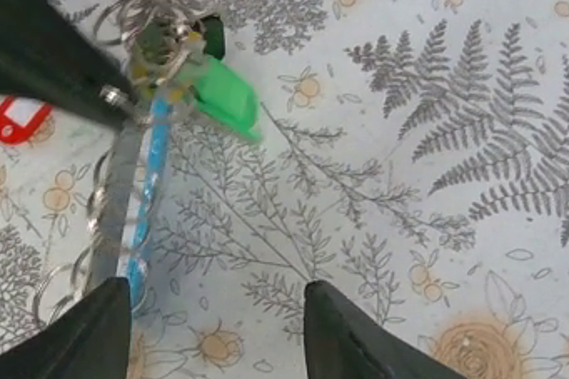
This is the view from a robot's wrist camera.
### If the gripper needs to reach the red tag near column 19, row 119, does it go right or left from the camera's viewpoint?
Left.

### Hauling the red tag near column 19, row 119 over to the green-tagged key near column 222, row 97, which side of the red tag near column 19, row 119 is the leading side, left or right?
Right.

